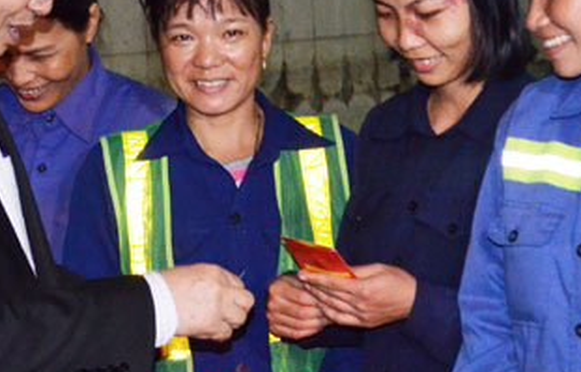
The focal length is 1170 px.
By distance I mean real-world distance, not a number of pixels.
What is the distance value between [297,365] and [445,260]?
468 mm

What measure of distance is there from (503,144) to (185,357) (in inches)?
36.1

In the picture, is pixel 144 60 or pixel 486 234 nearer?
pixel 486 234

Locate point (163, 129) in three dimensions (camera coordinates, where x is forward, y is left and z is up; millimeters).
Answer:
(2807, 307, 135)

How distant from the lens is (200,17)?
9.12 feet

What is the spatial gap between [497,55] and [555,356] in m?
0.74

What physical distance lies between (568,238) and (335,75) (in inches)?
250

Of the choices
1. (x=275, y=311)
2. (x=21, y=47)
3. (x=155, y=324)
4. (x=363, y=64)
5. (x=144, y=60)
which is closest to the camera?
(x=155, y=324)

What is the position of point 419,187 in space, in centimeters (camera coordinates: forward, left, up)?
(251, -27, 0)

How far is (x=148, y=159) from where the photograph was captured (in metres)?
2.77

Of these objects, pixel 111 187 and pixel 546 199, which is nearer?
pixel 546 199

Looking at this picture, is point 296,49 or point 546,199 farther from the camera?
point 296,49

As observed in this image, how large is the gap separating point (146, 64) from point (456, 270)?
4842 millimetres

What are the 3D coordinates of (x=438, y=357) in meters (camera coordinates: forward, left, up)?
(2.45, -0.30, -0.35)

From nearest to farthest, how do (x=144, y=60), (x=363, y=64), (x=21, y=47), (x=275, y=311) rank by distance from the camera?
(x=275, y=311), (x=21, y=47), (x=144, y=60), (x=363, y=64)

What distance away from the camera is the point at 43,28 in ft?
10.7

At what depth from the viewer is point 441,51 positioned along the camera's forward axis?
252 centimetres

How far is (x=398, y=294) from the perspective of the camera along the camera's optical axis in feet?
7.92

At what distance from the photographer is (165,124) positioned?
2.82 metres

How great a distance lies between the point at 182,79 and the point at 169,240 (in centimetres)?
39

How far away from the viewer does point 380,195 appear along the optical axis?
258 centimetres

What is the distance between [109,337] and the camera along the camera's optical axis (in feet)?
6.12

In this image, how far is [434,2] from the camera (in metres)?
2.52
